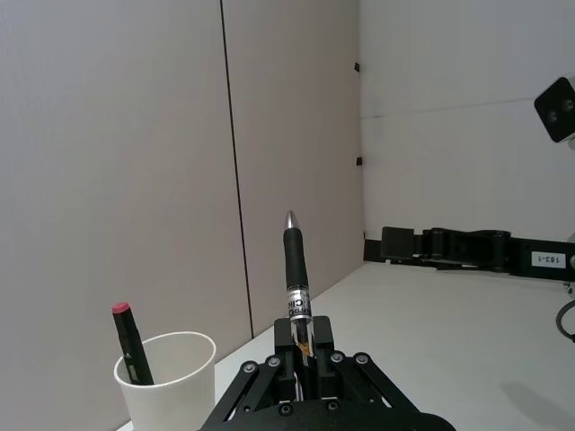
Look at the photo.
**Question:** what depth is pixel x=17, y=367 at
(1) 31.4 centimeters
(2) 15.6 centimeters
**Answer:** (1)

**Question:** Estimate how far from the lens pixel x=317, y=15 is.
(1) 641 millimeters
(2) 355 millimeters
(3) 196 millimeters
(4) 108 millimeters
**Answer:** (1)

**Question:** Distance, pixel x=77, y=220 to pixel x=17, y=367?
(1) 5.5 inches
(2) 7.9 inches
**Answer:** (1)

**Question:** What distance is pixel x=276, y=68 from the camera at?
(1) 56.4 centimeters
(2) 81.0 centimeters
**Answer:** (1)

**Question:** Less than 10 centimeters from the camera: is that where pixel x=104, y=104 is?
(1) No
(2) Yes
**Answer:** (1)

